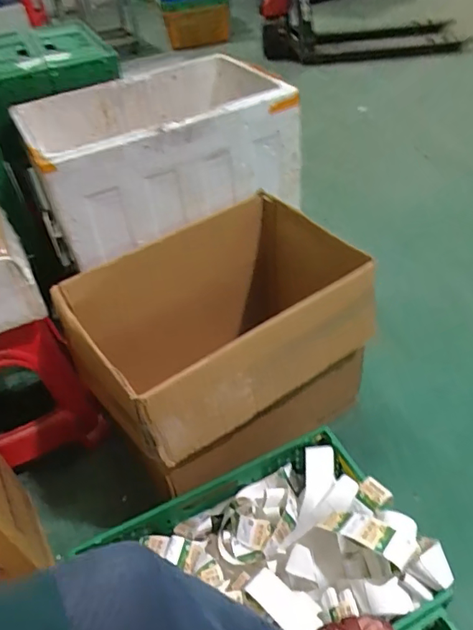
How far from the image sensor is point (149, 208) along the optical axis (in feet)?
4.004

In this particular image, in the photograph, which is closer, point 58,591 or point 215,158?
point 58,591

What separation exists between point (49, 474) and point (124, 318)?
1.489ft

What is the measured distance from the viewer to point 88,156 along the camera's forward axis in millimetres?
1066

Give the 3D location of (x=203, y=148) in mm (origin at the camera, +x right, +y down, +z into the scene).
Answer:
(-79, -393, 1163)

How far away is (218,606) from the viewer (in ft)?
1.937

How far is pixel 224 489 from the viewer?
1.059 metres

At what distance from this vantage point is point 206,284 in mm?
1311

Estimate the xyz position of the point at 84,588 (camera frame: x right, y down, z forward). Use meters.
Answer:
(-0.145, 0.261, 0.471)

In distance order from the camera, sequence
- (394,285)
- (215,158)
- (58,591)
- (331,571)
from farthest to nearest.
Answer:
1. (394,285)
2. (215,158)
3. (331,571)
4. (58,591)

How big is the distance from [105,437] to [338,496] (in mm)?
628

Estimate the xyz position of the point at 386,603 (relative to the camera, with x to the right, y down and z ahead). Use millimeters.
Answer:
(265, 512, 873)

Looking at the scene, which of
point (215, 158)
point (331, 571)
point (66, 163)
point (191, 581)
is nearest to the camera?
point (191, 581)

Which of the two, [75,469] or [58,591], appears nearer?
[58,591]

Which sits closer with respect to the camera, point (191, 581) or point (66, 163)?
point (191, 581)

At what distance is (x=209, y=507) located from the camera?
106.8 centimetres

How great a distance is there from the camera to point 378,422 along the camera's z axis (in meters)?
1.345

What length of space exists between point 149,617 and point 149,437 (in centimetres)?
42.8

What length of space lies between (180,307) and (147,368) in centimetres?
18.7

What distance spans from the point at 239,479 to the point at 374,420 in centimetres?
47.4

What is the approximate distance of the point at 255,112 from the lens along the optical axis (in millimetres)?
1208

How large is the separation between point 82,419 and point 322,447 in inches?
22.87

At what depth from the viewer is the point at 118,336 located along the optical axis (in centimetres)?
127.9
